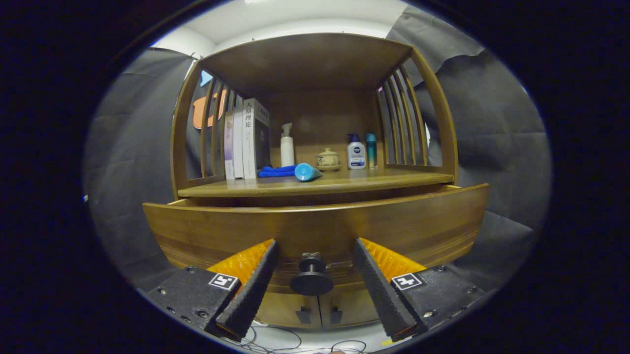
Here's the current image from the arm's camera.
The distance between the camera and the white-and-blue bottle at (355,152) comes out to 544 mm.
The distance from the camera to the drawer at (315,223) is 149 mm.
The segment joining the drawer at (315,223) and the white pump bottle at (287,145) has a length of 441 mm.
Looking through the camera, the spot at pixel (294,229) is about 148 mm away.
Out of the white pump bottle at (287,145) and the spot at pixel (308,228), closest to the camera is the spot at pixel (308,228).
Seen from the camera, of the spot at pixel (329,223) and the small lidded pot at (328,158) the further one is the small lidded pot at (328,158).
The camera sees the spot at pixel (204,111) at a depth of 312 mm.
